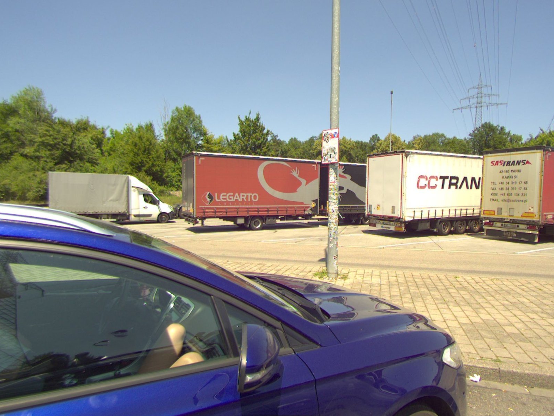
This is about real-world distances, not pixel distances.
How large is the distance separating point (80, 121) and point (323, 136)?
47.4 m

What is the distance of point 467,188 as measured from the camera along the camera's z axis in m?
18.0

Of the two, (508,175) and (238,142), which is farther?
(238,142)

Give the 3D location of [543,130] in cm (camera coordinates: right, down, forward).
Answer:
(3038, -852, 3791)

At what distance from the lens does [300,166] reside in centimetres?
2043

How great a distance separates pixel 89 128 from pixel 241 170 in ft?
114

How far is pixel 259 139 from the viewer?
44.5 meters

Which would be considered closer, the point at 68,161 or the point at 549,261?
the point at 549,261

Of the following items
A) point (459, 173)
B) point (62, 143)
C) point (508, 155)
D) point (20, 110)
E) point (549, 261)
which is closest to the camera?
point (549, 261)

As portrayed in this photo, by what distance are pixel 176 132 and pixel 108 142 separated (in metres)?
10.0

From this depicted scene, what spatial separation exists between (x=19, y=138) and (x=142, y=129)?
15.6 metres

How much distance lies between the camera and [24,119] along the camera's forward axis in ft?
137

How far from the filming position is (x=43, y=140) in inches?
1485

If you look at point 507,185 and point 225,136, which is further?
point 225,136

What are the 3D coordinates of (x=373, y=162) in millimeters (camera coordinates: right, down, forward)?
(4928, -2238, 17182)

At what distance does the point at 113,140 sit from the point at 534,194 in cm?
4509

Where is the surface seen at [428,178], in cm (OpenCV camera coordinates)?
(740, -141, 1644)

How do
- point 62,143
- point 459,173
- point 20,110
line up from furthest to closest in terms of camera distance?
point 20,110
point 62,143
point 459,173

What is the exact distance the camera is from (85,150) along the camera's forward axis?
4032 cm

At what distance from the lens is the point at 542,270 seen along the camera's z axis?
7840 mm

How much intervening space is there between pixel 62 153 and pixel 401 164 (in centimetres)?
3596

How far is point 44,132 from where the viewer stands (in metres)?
37.8

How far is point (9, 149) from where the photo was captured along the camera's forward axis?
155 ft
